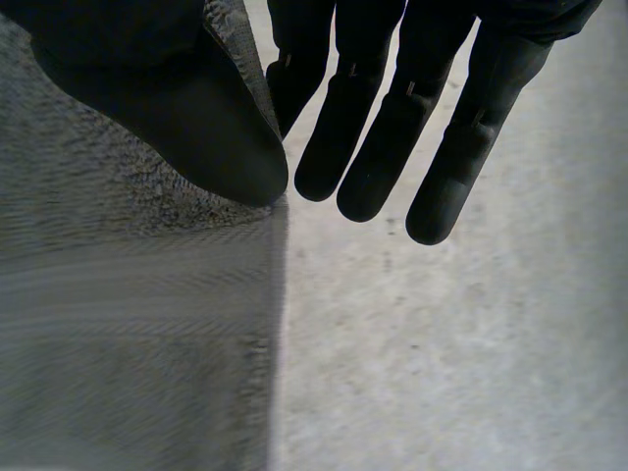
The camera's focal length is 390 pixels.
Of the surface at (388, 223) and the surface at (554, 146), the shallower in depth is the surface at (388, 223).
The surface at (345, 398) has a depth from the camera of 67.7 centimeters.
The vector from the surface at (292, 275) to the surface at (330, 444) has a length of 30.5 centimeters.
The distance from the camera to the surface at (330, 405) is 66.4 centimeters.
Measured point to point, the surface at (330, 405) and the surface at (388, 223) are 33.6 centimeters apart.
